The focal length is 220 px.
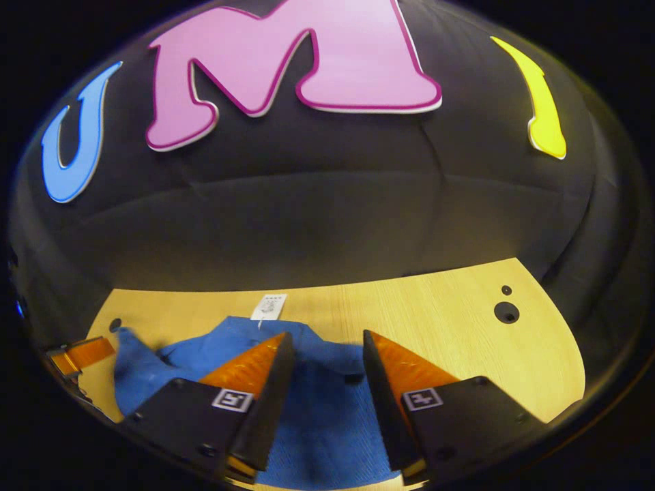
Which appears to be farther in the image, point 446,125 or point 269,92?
point 446,125

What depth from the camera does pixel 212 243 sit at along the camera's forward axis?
304mm

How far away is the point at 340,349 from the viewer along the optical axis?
0.856ft

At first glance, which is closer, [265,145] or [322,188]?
[265,145]

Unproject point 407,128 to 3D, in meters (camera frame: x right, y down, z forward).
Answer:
(0.089, -0.148, 0.197)

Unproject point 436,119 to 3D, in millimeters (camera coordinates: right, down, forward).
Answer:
(123, -163, 185)

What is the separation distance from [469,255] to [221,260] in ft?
1.452

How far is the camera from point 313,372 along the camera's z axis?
0.229 meters

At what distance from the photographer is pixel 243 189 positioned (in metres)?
0.246

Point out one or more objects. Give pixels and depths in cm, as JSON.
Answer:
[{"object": "garment", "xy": [323, 409], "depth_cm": 18.0}, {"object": "counter", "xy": [453, 320], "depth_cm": 28.3}, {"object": "tag", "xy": [269, 307], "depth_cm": 35.3}]

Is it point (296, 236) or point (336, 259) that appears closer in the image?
point (296, 236)

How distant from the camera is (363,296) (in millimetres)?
357

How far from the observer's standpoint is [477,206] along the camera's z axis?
0.269m

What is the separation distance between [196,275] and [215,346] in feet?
0.525

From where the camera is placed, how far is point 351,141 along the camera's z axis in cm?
21.1

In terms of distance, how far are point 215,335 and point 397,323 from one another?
28.7cm

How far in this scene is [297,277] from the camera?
0.367 m

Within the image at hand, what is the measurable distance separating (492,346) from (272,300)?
0.382 meters
